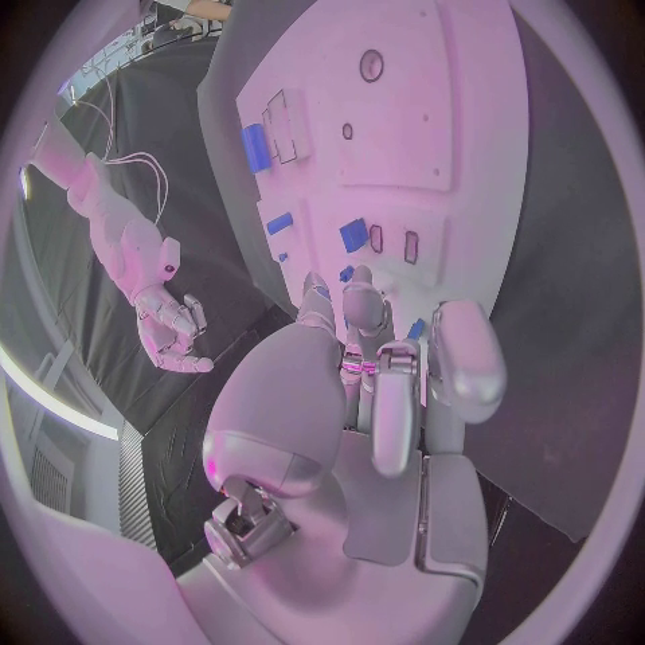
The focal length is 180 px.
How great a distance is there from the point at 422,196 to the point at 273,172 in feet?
0.760

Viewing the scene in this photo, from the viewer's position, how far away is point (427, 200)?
0.380 ft

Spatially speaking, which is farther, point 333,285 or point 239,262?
point 239,262

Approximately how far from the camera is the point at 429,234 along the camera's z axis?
124 mm

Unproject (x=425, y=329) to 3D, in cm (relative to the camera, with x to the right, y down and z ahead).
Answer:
(10.6, 0.5, 17.7)

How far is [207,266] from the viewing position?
952 mm

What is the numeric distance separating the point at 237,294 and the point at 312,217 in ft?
3.676

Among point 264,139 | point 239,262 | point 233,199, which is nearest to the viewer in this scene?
point 264,139

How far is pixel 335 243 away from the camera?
223 millimetres

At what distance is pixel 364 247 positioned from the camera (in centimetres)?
18.5

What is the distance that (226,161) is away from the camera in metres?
0.359

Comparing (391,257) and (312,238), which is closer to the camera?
(391,257)

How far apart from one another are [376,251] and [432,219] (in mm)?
65

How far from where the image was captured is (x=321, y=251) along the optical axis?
10.06 inches

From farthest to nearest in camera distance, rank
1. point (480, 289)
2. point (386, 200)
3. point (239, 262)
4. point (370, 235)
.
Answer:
point (239, 262) > point (370, 235) > point (386, 200) > point (480, 289)

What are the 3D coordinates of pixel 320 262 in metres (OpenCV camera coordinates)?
(-0.009, -0.075, 0.273)

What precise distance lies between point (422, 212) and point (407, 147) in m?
0.042

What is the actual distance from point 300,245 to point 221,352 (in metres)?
1.162

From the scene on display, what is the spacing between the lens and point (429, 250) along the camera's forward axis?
0.426 ft

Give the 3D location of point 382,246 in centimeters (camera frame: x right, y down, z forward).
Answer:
(5.5, -6.0, 16.6)

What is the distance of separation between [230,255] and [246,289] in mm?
224

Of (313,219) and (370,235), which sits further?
(313,219)

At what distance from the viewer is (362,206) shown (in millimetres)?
163
